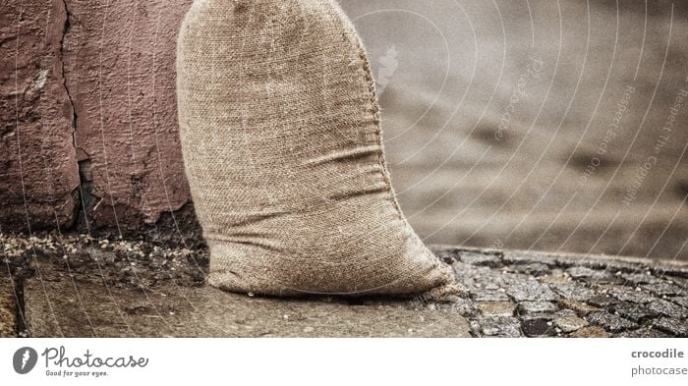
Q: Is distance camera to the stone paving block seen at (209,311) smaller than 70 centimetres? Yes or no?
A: No.
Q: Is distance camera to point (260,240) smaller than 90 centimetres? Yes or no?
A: No.
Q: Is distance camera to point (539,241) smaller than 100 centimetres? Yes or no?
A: No.
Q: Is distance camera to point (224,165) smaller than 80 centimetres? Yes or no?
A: No.
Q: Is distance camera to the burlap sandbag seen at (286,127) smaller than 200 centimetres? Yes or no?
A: Yes.
